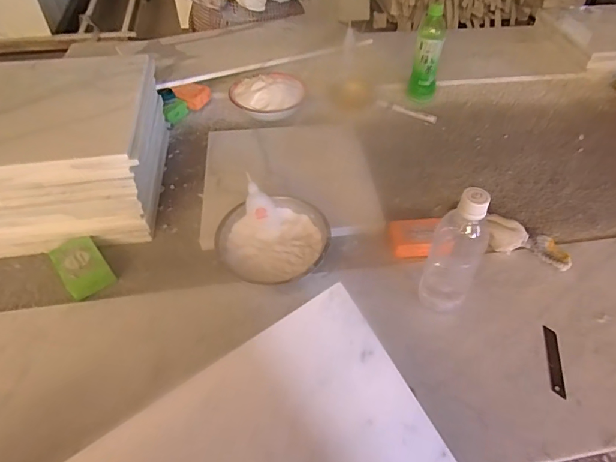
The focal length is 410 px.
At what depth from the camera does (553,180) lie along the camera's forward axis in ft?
2.485

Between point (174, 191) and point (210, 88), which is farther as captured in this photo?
point (210, 88)

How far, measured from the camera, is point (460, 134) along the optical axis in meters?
0.862

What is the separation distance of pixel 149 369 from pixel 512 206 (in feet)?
2.087

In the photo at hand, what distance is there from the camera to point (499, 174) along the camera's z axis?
77.3 cm

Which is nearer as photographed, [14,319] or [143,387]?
[143,387]

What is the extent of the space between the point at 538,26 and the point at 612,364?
1077mm

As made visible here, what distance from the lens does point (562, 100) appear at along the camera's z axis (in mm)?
948

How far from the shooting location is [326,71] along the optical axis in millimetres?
1015

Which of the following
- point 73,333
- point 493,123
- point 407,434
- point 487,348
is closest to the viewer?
point 407,434

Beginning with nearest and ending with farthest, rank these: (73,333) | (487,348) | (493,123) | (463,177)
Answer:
(487,348)
(73,333)
(463,177)
(493,123)

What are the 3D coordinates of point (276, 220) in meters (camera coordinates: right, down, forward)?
(-0.046, -0.016, 0.650)

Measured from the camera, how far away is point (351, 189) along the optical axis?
762 mm

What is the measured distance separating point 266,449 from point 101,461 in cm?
15.5

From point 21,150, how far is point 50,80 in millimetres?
138

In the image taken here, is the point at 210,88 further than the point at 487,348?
Yes

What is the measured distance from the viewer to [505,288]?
0.580 m

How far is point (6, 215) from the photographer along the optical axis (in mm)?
635

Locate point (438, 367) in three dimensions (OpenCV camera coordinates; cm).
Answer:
(17.3, 17.9, 51.7)

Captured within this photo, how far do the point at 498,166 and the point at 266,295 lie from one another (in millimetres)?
531

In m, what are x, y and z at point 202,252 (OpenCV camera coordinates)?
(-0.163, 0.035, 0.670)

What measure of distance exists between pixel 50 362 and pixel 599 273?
0.787 metres

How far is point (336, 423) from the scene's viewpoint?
426mm
